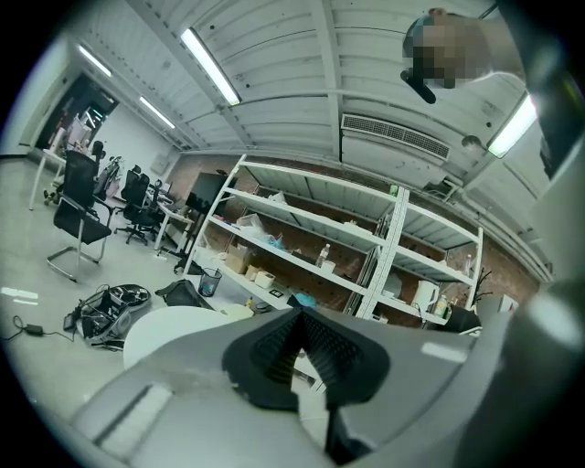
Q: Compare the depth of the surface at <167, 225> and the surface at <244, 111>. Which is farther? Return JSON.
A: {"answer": "surface at <167, 225>"}
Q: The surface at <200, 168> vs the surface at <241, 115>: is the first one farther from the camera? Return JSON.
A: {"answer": true}
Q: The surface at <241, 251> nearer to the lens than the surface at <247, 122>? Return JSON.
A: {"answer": true}
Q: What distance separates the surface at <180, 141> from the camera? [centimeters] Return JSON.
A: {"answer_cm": 311}
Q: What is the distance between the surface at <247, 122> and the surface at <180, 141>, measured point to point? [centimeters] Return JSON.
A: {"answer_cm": 315}
